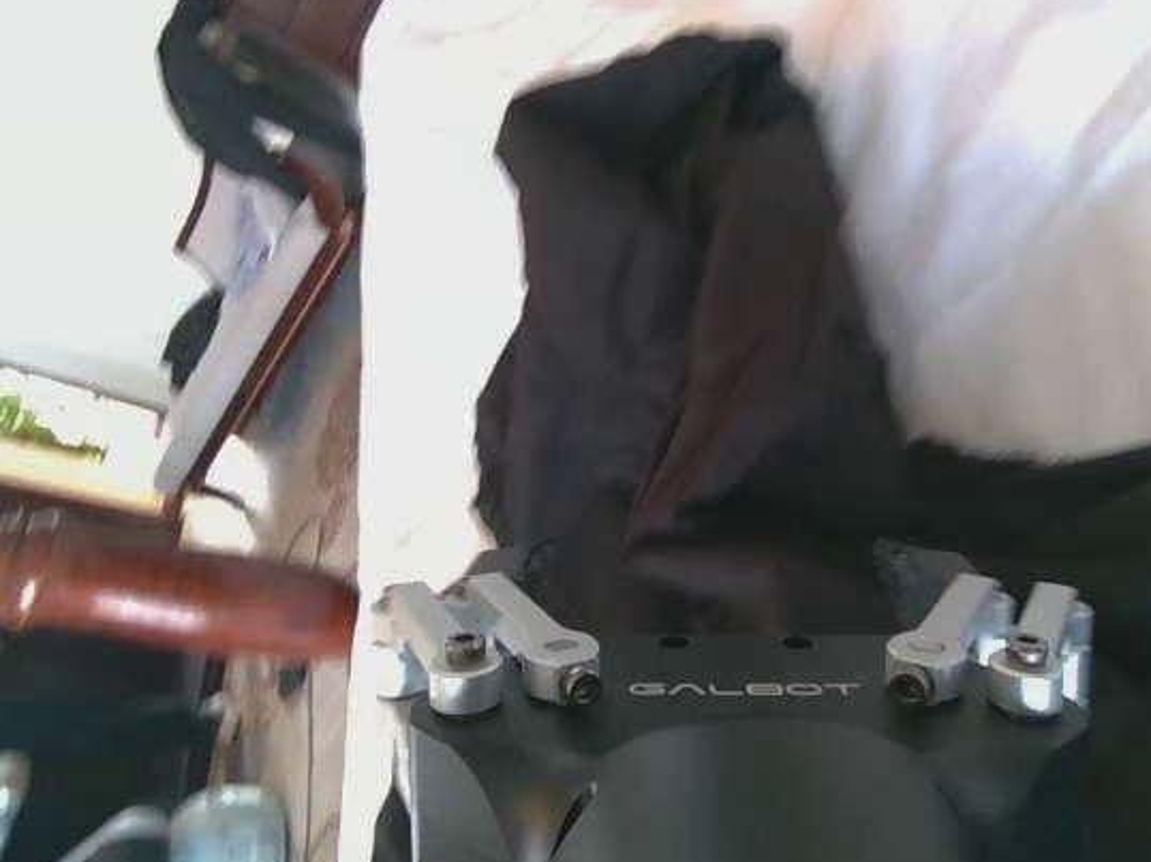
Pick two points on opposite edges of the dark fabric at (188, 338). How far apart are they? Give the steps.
True span: about 41.1 cm
Opposite edges: (171, 372), (213, 290)
Apparent span = sqrt((213 - 171)^2 + (372 - 290)^2) = 92 px
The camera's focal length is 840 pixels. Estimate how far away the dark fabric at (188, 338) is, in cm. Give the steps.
Distance = focal length * true span / apparent span = 840 * 41.1 / 92 = 375.3 cm
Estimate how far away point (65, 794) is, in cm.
232.9
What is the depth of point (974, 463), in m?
0.293
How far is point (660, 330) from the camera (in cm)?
33.8
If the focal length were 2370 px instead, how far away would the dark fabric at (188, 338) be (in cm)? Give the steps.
Distance = focal length * true span / apparent span = 2370 * 41.1 / 92 = 1058.8 cm
